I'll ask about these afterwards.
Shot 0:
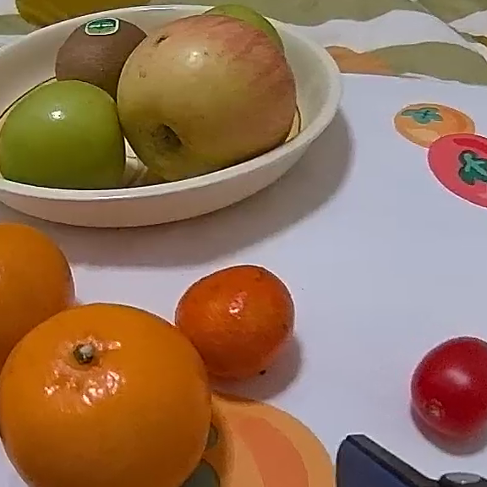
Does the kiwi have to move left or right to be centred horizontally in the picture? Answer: right
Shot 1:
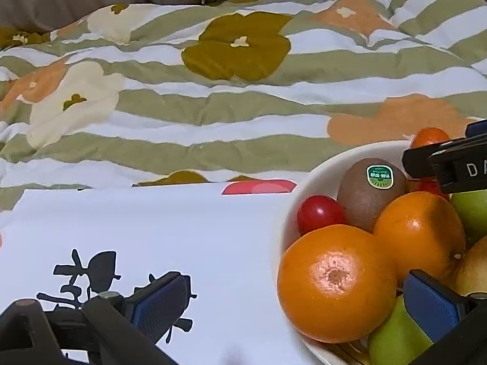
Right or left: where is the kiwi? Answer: right
